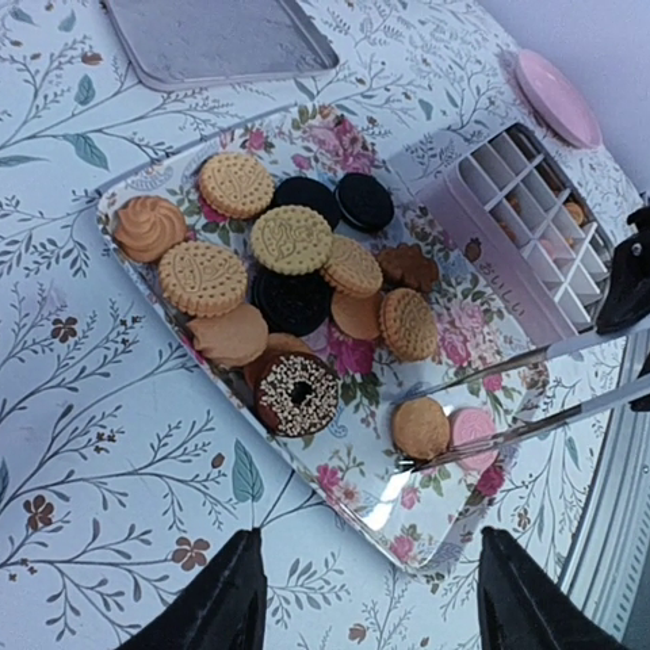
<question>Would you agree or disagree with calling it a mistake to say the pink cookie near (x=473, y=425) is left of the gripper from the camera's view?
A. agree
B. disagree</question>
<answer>A</answer>
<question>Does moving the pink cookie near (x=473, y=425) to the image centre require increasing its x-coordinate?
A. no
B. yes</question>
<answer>A</answer>
